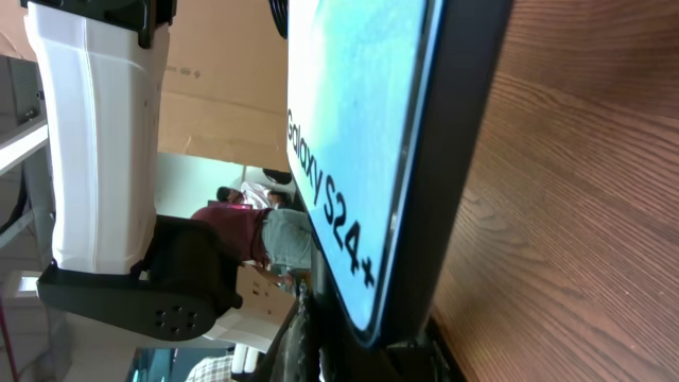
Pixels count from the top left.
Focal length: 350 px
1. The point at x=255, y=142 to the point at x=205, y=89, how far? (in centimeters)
17.3cm
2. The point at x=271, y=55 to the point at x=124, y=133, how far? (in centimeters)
66.7cm
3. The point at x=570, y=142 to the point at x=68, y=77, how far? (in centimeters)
42.4cm
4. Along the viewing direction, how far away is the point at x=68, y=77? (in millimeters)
186mm
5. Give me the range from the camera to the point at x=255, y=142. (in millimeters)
892mm
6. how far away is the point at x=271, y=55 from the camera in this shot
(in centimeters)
81.2cm
